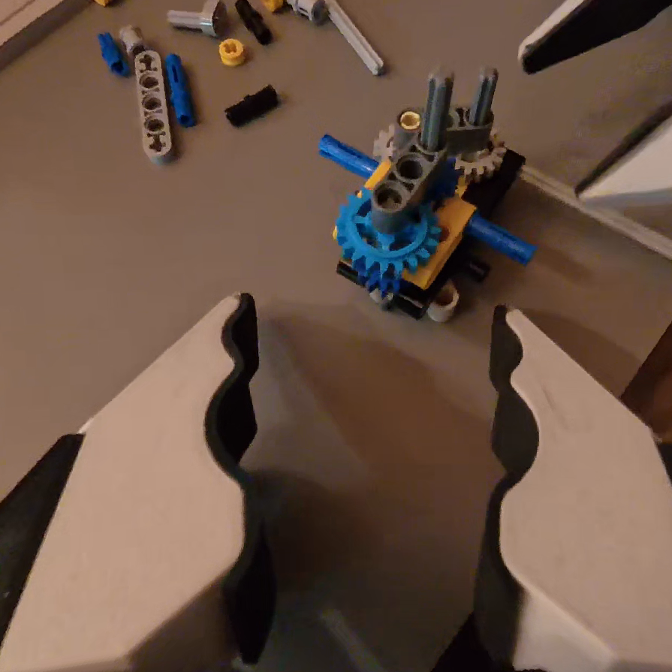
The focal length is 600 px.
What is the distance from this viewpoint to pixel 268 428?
147 millimetres

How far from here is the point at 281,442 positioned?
14.6 cm

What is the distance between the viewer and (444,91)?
106mm

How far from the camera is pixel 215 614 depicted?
6.8cm

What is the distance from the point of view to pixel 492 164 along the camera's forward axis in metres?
0.150

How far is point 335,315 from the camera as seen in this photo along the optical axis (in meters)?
0.158

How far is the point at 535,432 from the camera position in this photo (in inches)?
3.62

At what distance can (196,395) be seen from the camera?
0.334ft

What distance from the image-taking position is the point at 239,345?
4.56 inches
